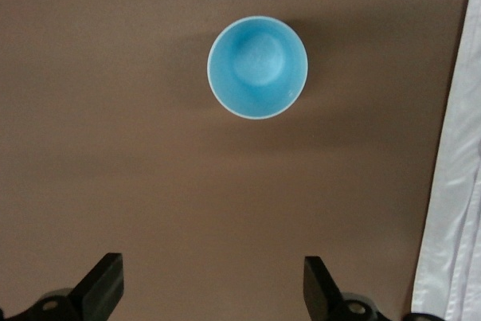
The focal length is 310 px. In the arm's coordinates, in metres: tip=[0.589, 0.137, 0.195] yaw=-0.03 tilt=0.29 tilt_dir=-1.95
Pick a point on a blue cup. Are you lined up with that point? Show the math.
Blue cup: at (258, 55)
Where the gripper would land: (241, 147)
Offset right in the picture: about 0.018 m
Offset up in the picture: about 0.100 m
Picture right, in the arm's axes = (cos(yaw), sin(yaw)) = (cos(-0.03), sin(-0.03)) = (1.000, -0.030)
Picture up, in the arm's axes = (-sin(yaw), cos(yaw)) = (0.030, 1.000)
Move = offset right * picture right + offset up * picture up = 0.018 * (1.000, -0.030) + 0.100 * (0.030, 1.000) = (0.021, 0.099) m
Target = tip + move = (0.589, 0.137) + (0.021, 0.099) = (0.610, 0.236) m
Distance to move = sqrt(0.021^2 + 0.099^2) = 0.101 m
Lined up (within 0.02 m)? 0.101 >= 0.02, so no
